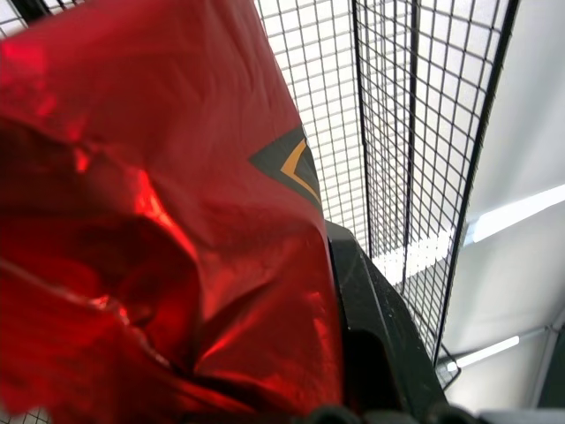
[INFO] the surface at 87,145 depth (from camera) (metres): 0.092
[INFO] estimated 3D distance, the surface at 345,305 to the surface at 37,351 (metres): 0.065
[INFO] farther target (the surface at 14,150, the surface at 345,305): surface at 14,150
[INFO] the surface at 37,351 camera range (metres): 0.072
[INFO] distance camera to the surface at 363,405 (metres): 0.070
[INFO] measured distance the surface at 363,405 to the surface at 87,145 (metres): 0.091
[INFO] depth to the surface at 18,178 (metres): 0.088
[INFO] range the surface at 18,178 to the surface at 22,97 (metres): 0.027
